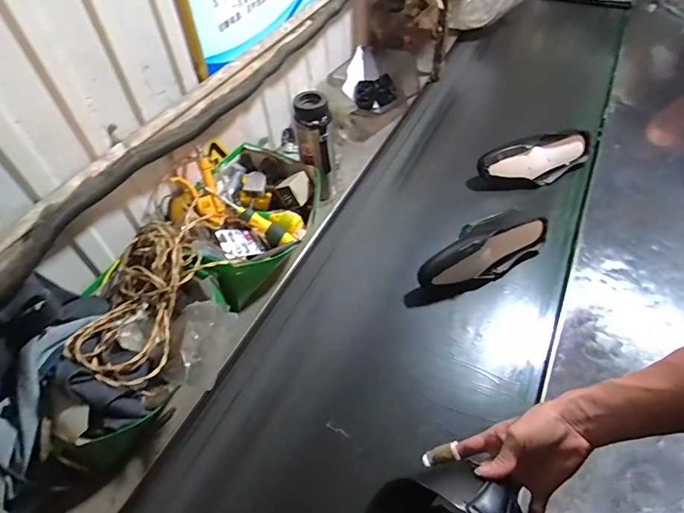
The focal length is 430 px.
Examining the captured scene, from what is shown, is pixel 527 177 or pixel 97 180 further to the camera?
pixel 527 177

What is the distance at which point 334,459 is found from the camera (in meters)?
0.696

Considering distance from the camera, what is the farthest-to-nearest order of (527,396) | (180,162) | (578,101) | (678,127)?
1. (578,101)
2. (678,127)
3. (180,162)
4. (527,396)

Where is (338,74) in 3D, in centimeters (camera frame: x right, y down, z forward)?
(-1.0, -54.4, 130.0)

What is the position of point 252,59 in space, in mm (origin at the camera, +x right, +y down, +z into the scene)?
(-181, -400, 881)

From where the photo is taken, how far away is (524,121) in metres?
1.365

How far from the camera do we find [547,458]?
19.76 inches

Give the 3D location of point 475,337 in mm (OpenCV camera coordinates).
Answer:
(250, 152, 815)

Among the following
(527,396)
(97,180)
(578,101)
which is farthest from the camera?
(578,101)

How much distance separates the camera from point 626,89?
137.1 centimetres

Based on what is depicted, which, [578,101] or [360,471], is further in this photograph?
[578,101]

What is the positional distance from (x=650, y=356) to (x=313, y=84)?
1014 mm

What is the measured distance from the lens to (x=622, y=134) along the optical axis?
109.2cm

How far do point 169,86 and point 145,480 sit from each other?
25.75 inches

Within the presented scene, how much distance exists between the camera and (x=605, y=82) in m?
1.388

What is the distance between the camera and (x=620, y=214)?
3.094 feet

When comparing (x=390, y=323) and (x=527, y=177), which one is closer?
(x=390, y=323)

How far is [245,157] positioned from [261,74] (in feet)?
0.676

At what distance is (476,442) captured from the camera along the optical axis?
0.571 meters

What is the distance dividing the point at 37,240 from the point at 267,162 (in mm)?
513

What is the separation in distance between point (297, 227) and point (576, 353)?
0.561 meters

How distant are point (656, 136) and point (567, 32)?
58.3cm

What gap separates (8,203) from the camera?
57.4 centimetres
